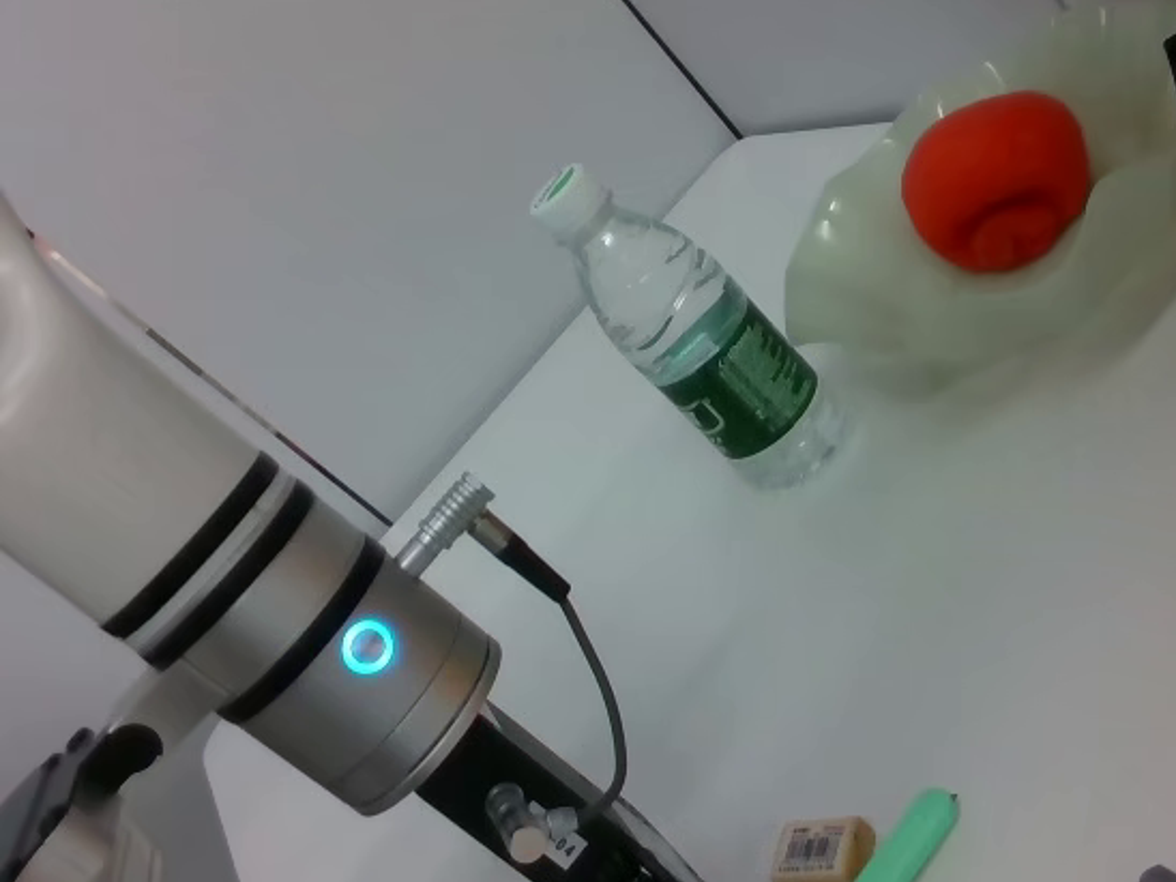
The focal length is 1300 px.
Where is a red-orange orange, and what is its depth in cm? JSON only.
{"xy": [996, 183], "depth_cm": 59.1}
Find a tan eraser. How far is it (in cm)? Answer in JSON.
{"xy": [820, 848], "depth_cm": 43.1}
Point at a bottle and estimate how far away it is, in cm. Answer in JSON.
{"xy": [709, 342], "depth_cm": 57.6}
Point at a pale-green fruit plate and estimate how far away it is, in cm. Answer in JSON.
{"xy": [1110, 282], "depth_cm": 54.4}
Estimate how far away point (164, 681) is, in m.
0.35
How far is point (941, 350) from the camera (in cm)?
57.0
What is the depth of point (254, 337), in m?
0.91
